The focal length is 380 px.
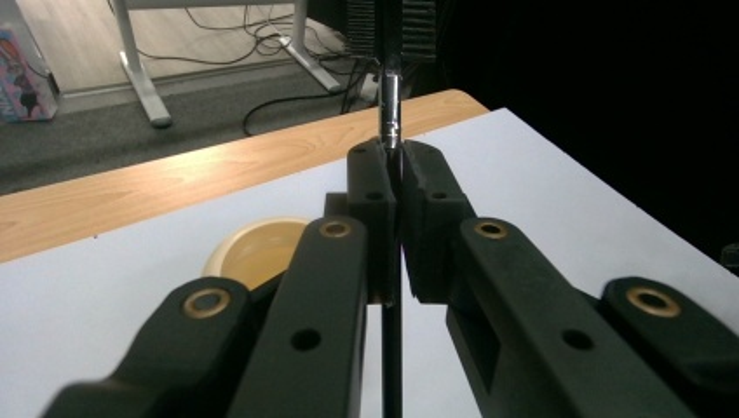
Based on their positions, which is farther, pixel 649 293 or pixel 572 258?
pixel 572 258

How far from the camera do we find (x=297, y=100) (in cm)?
167.0

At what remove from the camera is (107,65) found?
5.025 ft

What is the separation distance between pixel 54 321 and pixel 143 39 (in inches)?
73.61

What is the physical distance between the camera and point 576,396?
1.78 inches

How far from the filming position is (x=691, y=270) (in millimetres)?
464

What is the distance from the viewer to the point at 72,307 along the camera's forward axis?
0.278 meters

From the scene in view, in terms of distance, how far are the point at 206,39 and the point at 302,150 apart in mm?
1718

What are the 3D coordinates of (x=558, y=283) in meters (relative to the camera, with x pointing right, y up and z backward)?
(0.032, -0.013, -0.065)

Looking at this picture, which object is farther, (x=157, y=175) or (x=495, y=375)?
(x=157, y=175)

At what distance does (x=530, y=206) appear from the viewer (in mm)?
475

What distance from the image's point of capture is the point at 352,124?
549 millimetres

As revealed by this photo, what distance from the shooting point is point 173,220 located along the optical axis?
0.351 m

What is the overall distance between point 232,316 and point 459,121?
0.602m

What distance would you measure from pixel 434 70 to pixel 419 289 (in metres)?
1.608

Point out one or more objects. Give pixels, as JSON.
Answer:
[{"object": "thin black brush", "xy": [391, 105]}]

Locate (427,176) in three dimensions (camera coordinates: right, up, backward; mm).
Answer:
(15, 8, -96)

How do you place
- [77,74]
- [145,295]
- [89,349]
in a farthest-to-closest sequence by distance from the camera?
[77,74] > [145,295] > [89,349]
